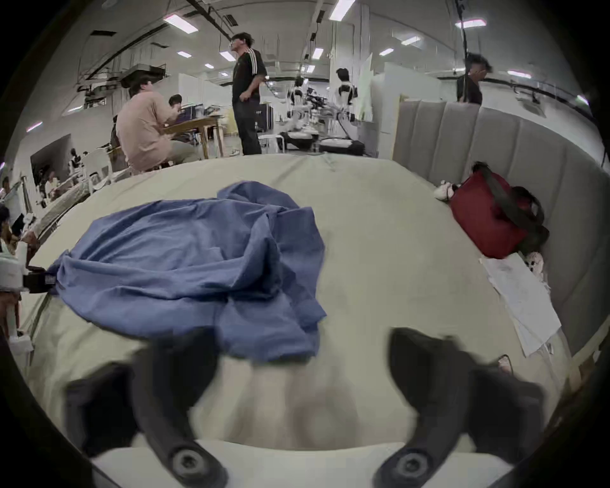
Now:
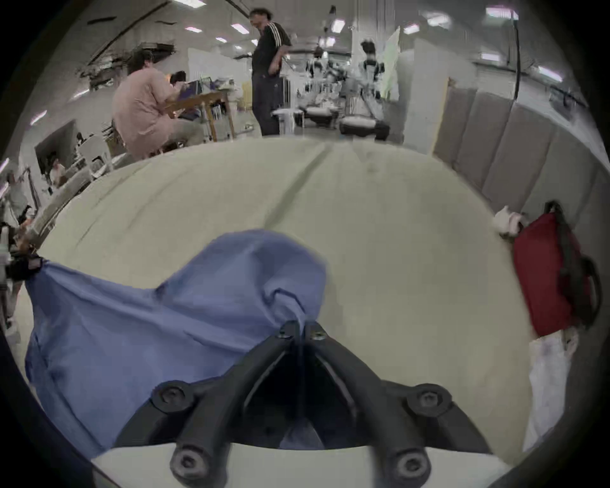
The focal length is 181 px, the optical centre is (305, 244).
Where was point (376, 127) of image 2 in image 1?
[352, 147]
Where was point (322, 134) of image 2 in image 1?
[302, 153]
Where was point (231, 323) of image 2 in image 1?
[247, 219]
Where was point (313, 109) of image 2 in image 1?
[294, 133]
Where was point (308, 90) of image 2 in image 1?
[289, 116]
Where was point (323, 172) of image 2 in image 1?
[299, 173]
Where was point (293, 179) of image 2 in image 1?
[278, 177]
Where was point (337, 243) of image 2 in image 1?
[306, 202]
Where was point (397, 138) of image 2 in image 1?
[372, 155]
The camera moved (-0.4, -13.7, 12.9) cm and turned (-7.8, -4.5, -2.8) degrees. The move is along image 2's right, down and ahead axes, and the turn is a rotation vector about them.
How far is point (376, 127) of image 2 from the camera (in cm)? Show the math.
Same point in image 1: (352, 147)
Lens distortion: too large to triangulate
Depth ≈ 195.4 cm
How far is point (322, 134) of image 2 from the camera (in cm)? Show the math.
Same point in image 1: (302, 153)
Lens distortion: too large to triangulate
Depth ≈ 245.7 cm
